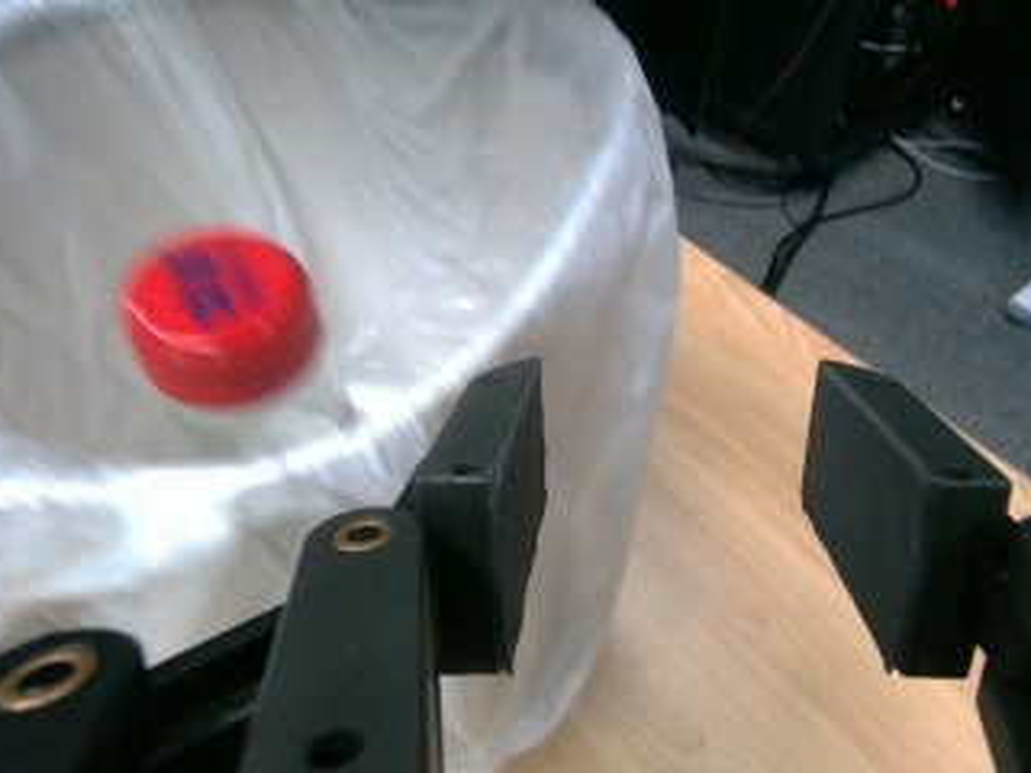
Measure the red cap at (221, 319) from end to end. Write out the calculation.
Physical size ≈ 2.9 cm
Edge pixels: (193, 234), (249, 402)
Size in the image = √((249 − 193)² + (402 − 234)²) = 177 px
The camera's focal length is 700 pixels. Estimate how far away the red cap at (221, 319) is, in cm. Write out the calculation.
Distance from the camera = focal length × physical size ÷ size in the image = 700 × 2.9 ÷ 177 = 11.5 cm
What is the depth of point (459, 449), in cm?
7.7
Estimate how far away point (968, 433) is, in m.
1.23
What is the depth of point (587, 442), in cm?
18.7
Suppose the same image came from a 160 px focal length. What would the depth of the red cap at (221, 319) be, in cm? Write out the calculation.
Distance from the camera = focal length × physical size ÷ size in the image = 160 × 2.9 ÷ 177 = 2.6 cm
